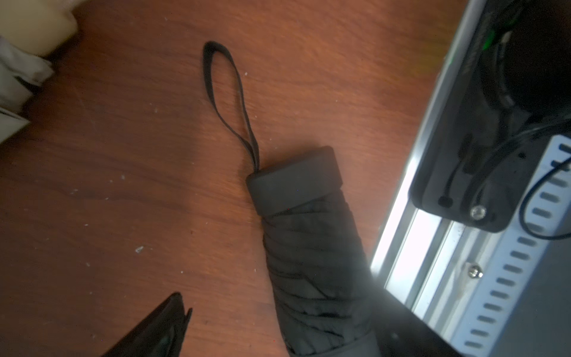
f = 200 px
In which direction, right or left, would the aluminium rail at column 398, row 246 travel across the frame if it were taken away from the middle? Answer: Right.
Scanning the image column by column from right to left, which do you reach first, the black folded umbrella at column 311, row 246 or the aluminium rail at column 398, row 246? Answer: The aluminium rail.
